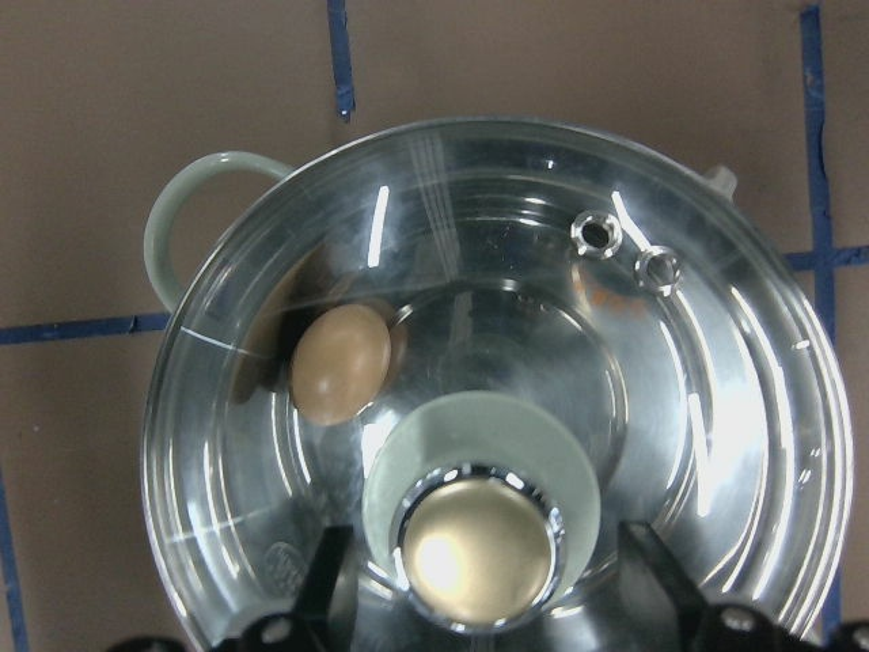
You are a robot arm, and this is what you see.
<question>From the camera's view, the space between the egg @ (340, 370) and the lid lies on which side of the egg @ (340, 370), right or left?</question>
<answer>right</answer>
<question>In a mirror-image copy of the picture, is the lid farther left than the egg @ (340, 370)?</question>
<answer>yes</answer>
